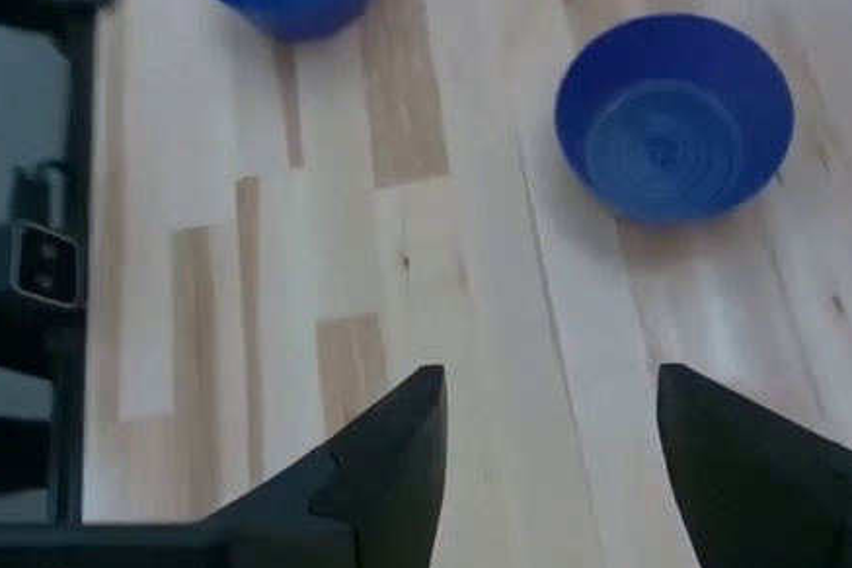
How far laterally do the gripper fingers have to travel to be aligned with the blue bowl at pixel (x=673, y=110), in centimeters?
My estimate is 9.3 cm right.

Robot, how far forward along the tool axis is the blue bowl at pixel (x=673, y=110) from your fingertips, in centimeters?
Close to 27.7 cm.

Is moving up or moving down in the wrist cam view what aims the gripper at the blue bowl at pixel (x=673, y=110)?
Camera frame says up.

